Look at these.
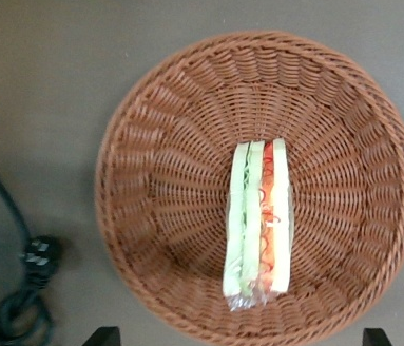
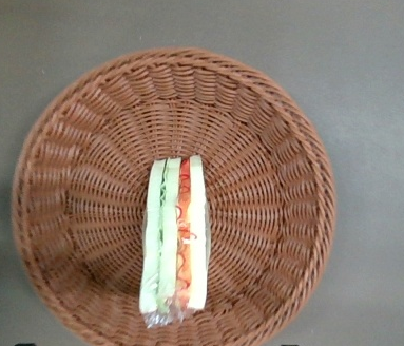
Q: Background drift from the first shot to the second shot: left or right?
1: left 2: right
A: 1
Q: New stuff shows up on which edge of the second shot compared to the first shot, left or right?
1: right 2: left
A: 1
